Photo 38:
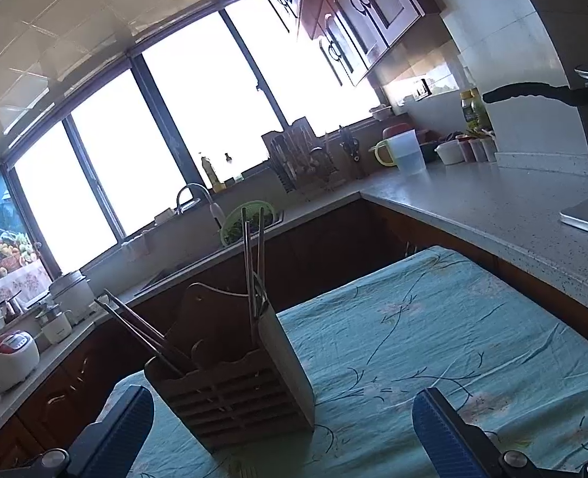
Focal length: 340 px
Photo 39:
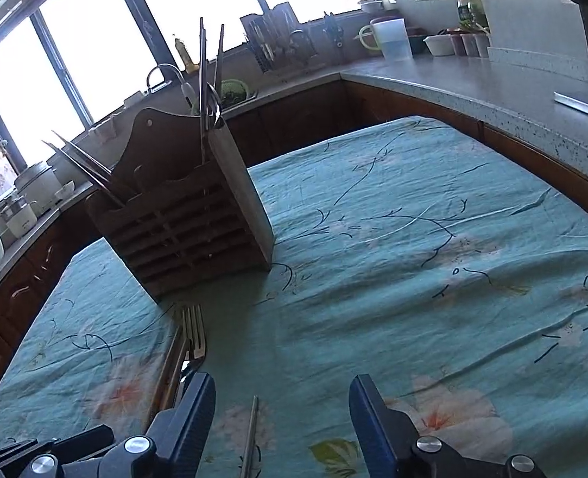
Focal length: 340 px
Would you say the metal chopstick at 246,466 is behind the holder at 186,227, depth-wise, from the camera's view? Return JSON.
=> {"estimate": false}
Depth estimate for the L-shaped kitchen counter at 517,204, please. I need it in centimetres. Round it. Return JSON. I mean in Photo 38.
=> {"estimate_cm": 50}
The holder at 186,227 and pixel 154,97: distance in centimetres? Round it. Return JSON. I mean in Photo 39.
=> {"estimate_cm": 173}
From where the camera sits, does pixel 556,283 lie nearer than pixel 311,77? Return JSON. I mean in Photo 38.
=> {"estimate": true}
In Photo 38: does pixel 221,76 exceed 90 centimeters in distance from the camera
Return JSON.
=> {"estimate": true}
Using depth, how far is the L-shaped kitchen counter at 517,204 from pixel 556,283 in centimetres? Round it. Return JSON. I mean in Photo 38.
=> {"estimate_cm": 25}
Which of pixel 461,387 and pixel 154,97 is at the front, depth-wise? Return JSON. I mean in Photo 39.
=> {"estimate": "pixel 461,387"}
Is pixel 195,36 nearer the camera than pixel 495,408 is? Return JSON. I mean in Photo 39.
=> {"estimate": false}
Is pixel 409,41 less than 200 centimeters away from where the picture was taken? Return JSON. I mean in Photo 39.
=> {"estimate": true}
